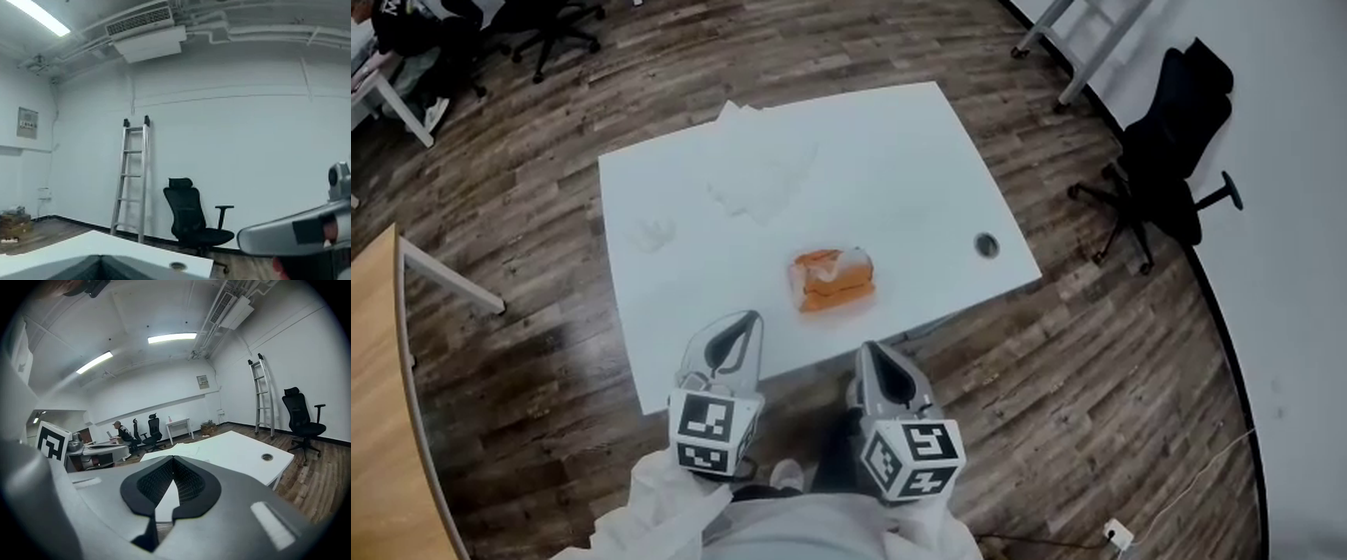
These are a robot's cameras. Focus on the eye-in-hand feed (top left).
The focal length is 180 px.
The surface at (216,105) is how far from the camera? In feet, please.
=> 8.0 ft.
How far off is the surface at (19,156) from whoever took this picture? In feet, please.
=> 6.6 ft.
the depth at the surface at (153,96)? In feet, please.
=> 8.5 ft.
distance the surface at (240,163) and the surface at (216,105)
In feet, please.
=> 2.5 ft.
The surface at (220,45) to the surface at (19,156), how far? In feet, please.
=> 11.1 ft.
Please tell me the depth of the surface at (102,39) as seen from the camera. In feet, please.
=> 7.6 ft.
